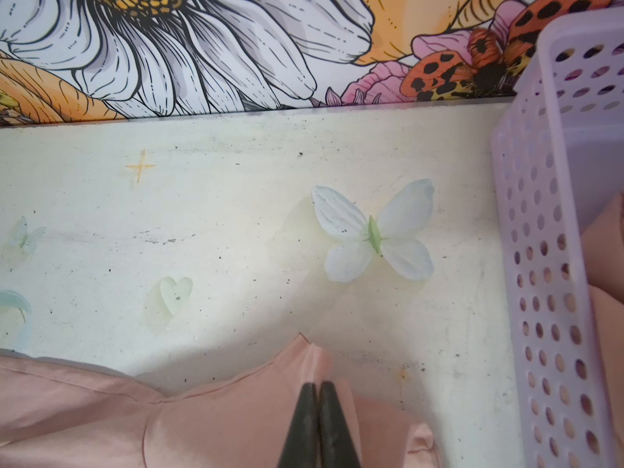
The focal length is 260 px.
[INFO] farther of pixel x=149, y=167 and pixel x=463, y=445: pixel x=149, y=167
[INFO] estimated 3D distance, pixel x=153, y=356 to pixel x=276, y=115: 241 millimetres
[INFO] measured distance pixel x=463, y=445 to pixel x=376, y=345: 84 millimetres
